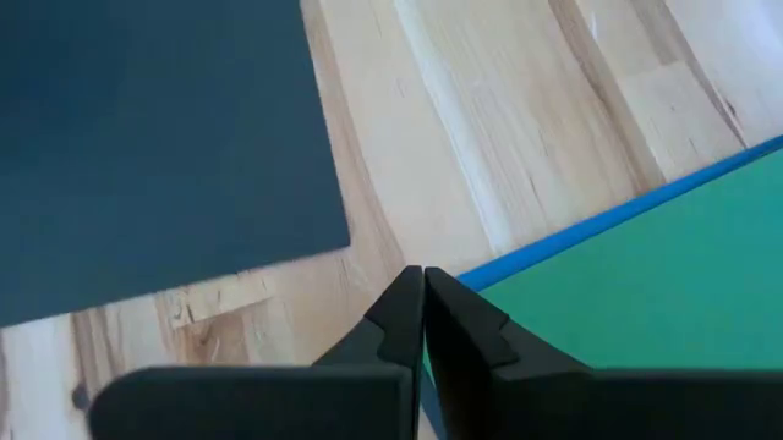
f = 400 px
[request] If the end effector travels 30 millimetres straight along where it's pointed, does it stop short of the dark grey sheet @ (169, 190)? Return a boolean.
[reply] True
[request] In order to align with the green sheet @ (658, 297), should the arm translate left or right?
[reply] Right.
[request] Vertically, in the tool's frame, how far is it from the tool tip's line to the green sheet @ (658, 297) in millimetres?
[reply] Down 32 millimetres.
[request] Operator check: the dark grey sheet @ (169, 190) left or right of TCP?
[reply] Left.
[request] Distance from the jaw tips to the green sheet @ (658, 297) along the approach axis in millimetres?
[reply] 47 millimetres.
